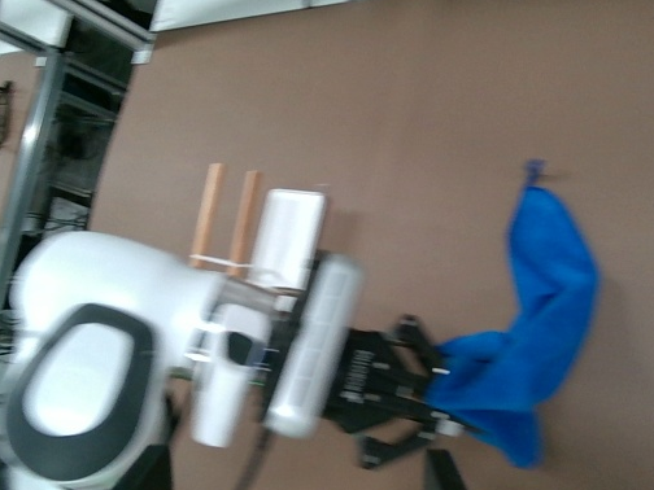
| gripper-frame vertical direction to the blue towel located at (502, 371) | Down |
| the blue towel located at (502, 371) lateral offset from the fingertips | Right by 161 millimeters |
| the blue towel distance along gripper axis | 271 millimeters |
